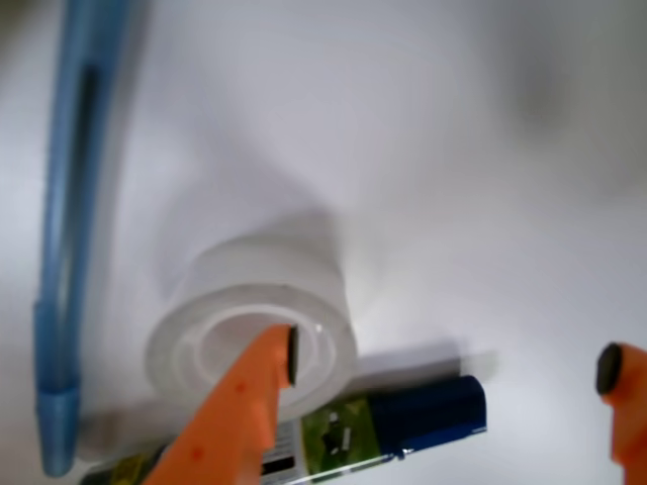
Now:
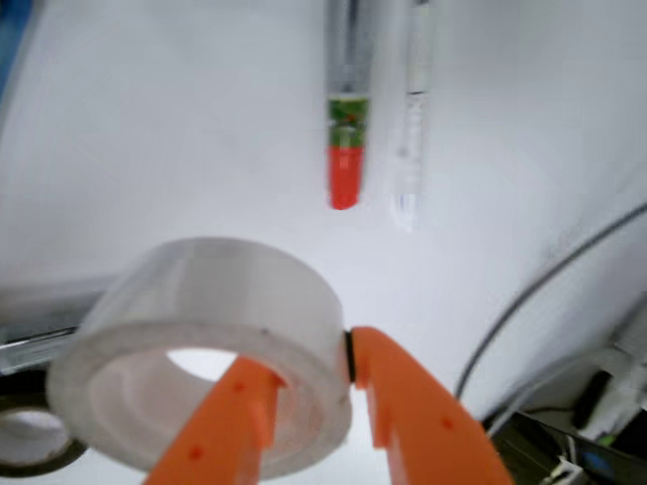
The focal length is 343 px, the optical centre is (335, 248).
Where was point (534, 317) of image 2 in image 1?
out of view
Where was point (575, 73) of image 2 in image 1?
out of view
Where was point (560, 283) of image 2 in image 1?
out of view
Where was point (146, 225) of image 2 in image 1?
[365, 294]
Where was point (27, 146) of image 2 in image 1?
[171, 177]
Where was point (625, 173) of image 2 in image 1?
out of view
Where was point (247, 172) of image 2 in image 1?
[568, 178]
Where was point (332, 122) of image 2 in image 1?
out of view
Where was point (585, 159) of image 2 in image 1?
out of view
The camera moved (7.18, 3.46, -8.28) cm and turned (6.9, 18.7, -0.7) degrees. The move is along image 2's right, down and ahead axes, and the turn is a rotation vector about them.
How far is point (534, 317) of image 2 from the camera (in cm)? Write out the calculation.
In image 1: out of view, so can't triangulate
Estimated depth ≈ 37.6 cm
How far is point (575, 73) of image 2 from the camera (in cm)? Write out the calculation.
In image 1: out of view, so can't triangulate
Estimated depth ≈ 23.7 cm
